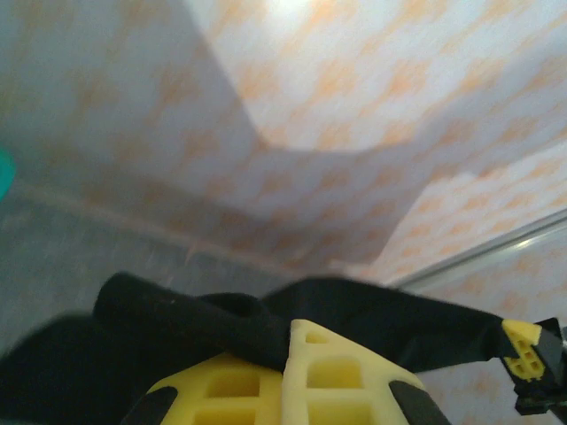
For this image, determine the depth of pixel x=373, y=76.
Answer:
It's roughly 41.8 centimetres from the lens.
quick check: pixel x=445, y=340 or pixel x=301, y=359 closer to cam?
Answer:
Pixel x=301, y=359 is closer to the camera.
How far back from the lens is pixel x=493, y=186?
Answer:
Pixel x=493, y=186 sits about 62.8 centimetres away.
